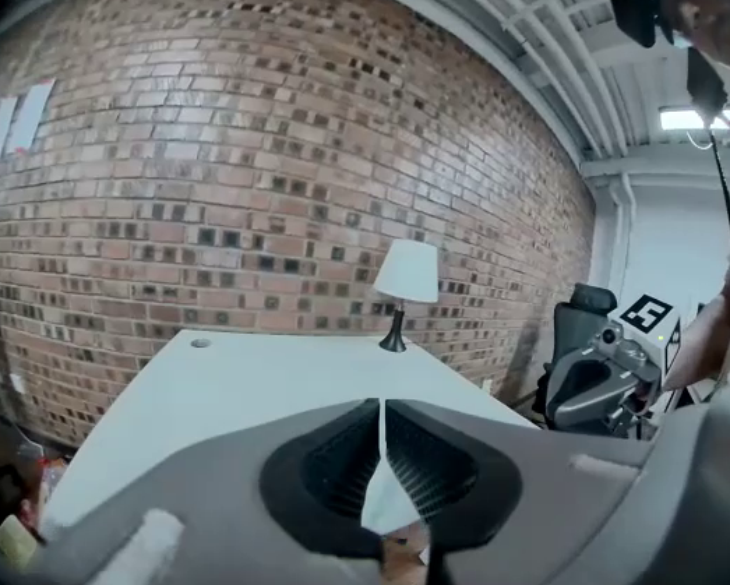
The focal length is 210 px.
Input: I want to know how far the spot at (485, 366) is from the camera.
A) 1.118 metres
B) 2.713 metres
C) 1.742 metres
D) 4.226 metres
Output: A
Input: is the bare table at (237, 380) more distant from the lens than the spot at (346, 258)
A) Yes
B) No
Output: B
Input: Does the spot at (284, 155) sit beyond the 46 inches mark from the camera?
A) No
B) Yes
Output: A
